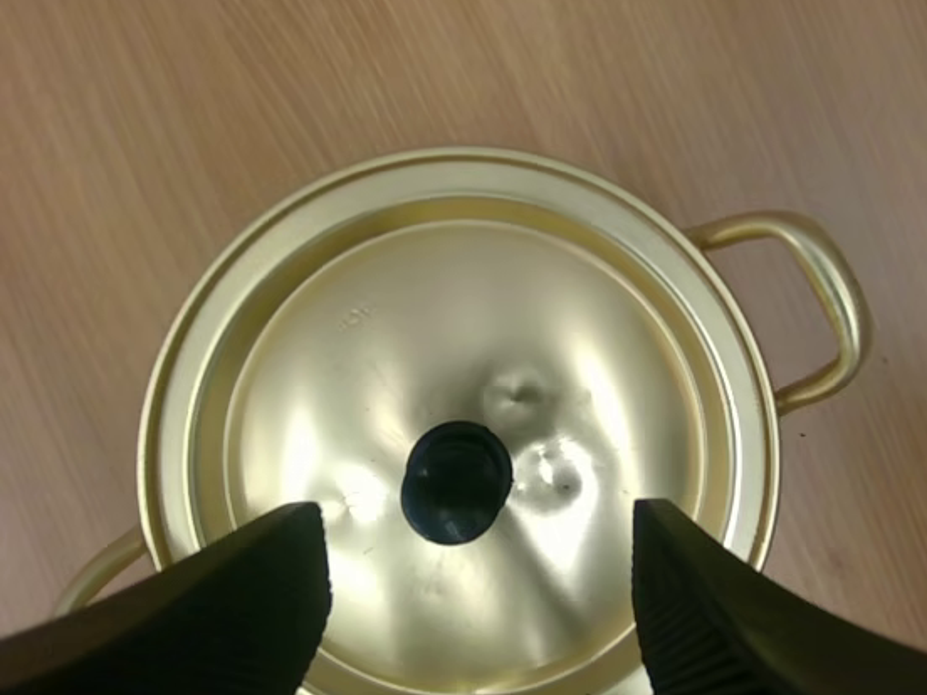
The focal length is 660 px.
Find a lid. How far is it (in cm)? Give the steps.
Location: (482, 318)
Opposite edges: (141, 454), (775, 454)
Size in the image = 775 - 141 = 634 px
True size ≈ 16.9 cm
Distance = focal length · true size / size in the image = 660 · 16.9 / 634 = 17.6 cm
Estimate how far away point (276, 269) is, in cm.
17.2
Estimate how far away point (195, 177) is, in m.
0.234
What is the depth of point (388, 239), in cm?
17.5
